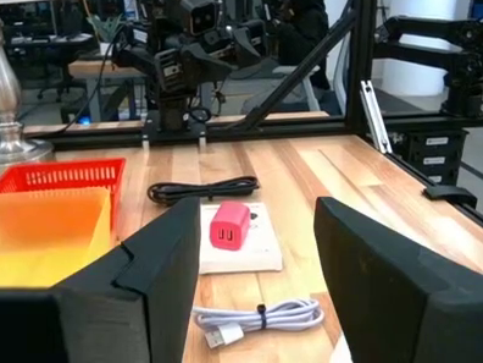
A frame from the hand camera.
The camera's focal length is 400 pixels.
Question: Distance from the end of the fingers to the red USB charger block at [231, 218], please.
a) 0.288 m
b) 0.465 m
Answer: a

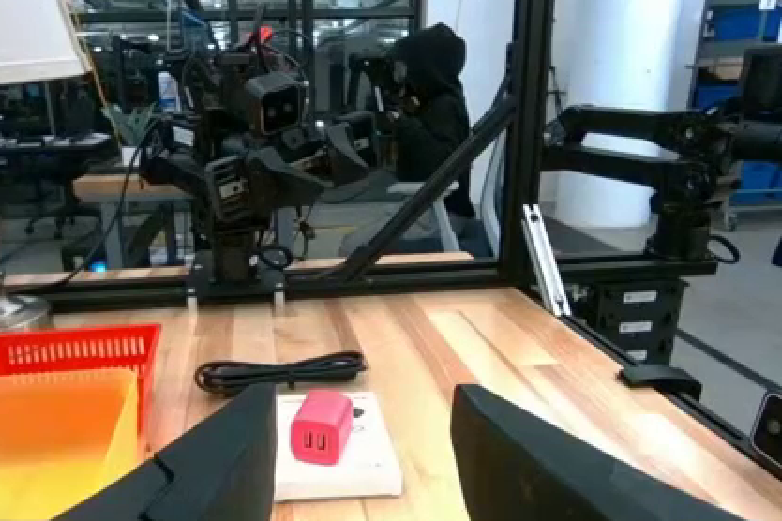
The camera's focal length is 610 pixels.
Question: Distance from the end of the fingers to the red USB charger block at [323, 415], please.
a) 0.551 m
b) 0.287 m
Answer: b

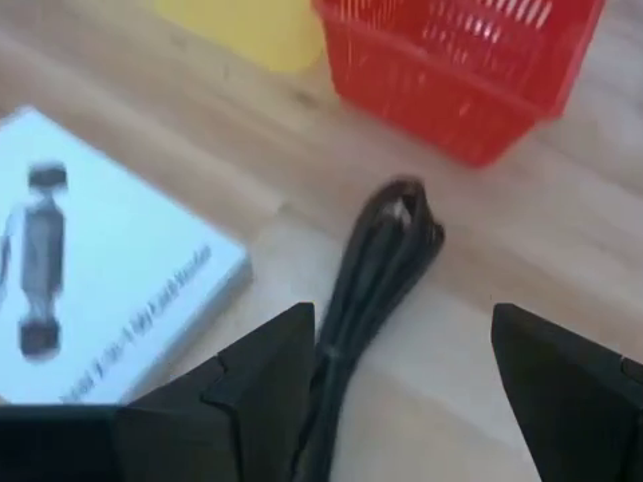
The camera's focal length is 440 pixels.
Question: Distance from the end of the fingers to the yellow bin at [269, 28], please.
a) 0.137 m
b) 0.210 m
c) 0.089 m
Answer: b

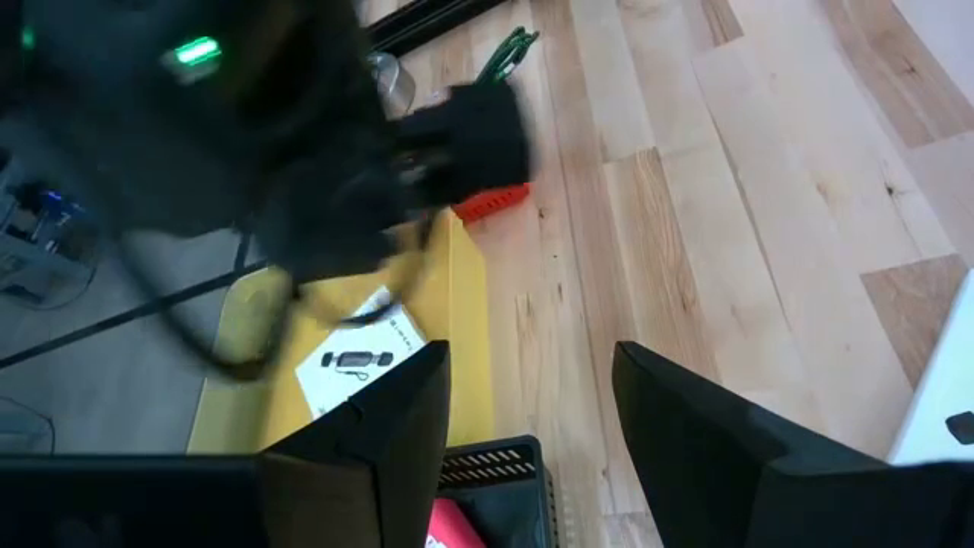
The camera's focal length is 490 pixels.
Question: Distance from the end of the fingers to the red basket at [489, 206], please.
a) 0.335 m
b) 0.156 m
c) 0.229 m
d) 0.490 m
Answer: a

